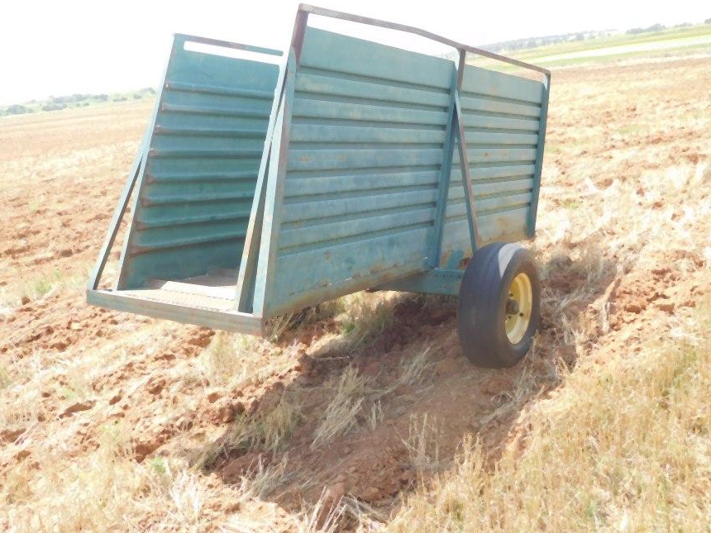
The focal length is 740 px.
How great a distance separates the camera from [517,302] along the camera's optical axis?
4.26 m

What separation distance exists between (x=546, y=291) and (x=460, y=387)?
1266mm

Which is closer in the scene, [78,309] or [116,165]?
[78,309]

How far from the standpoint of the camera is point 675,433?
3.07 meters

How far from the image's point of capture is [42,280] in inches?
296

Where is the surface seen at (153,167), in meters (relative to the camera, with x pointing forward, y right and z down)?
(4.14, -1.14, -0.56)

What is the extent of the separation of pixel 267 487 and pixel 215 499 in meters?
0.24

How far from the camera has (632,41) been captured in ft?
234

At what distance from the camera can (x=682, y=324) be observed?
12.9 ft

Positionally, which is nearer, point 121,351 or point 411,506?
point 411,506

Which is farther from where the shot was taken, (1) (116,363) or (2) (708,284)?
(1) (116,363)

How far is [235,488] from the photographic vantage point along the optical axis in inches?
138

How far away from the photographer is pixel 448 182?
4306 mm

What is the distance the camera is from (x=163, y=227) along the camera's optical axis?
434 cm

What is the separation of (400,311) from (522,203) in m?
1.32

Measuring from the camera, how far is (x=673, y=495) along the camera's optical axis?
2.80 meters

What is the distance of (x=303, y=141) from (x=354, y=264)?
69cm

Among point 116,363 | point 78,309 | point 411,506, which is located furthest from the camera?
point 78,309

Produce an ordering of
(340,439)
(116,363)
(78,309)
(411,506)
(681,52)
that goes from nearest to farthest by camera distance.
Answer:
(411,506) < (340,439) < (116,363) < (78,309) < (681,52)

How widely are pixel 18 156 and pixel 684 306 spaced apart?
1101 inches

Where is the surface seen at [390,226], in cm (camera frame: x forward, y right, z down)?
(391, 19, -21)

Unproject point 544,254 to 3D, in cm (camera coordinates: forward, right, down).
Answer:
(575, 148, -10)

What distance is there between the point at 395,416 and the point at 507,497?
0.97m
